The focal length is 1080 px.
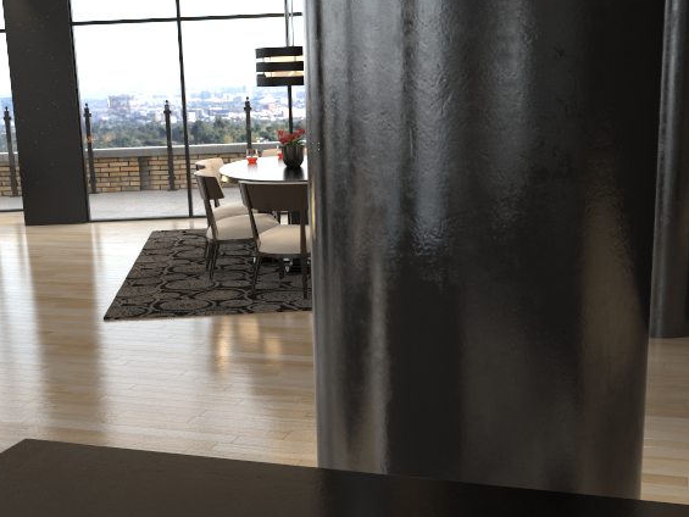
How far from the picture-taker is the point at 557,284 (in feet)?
7.79

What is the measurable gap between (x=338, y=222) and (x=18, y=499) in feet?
3.85

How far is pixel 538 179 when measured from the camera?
2.31 m

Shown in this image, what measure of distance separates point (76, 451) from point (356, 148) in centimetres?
104

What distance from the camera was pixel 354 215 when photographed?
2.32m

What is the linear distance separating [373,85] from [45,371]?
401cm

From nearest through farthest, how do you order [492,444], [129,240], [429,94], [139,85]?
[429,94]
[492,444]
[129,240]
[139,85]

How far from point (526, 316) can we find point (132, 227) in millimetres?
8992

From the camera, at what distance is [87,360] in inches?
235

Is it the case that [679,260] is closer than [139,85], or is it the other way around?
[679,260]

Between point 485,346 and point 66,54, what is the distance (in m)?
9.50

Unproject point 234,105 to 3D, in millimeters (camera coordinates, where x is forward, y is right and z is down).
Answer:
(11340, -1148, -1586)

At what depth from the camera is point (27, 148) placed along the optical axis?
36.6 feet

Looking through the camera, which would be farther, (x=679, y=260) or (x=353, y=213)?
(x=679, y=260)

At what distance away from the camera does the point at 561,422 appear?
2.44 meters

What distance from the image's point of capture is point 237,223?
801 cm

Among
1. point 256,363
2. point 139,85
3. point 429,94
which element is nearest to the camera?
point 429,94

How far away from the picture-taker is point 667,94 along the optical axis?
5894 millimetres

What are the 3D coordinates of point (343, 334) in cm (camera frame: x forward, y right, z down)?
(239, 0, 17)

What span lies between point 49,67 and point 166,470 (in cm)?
1026

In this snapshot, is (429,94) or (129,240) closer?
(429,94)

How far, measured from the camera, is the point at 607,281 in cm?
245

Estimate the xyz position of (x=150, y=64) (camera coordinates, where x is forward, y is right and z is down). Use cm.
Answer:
(1120, -200, -200)
